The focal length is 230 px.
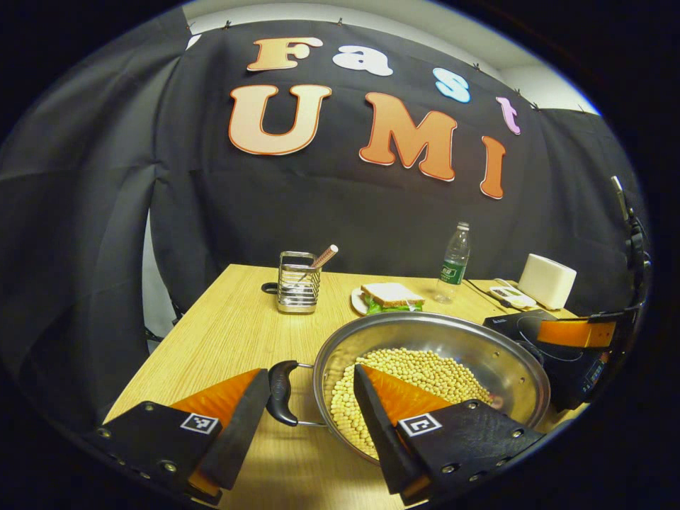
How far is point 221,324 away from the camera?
0.303 metres

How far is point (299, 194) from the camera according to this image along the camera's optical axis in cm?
64.7

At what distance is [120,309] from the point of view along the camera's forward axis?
1.259ft

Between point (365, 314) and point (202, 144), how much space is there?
750 millimetres

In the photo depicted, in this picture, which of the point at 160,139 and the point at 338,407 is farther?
the point at 160,139

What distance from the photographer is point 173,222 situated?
1.903 feet

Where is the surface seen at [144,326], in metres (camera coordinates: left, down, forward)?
(0.598, 0.259, 0.471)

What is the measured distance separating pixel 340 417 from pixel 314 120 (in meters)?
0.765

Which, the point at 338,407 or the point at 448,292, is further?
the point at 448,292

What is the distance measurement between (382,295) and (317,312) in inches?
5.18

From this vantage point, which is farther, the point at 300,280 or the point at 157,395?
the point at 300,280

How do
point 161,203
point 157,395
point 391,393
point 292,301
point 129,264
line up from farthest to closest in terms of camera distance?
point 161,203, point 129,264, point 292,301, point 157,395, point 391,393

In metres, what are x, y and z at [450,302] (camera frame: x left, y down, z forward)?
(-0.293, 0.136, 0.530)

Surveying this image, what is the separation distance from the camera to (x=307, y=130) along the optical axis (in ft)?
1.920

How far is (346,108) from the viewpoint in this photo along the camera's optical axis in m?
0.576

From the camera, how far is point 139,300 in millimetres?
463

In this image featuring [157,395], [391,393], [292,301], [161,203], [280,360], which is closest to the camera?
[391,393]

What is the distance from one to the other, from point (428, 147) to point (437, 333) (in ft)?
2.202

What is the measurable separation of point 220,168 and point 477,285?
0.963 m

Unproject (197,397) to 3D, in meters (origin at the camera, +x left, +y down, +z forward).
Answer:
(0.073, 0.089, 0.080)

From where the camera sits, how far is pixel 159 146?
1.522 feet

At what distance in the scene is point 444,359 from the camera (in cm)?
26.8

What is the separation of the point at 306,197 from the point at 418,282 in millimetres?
448
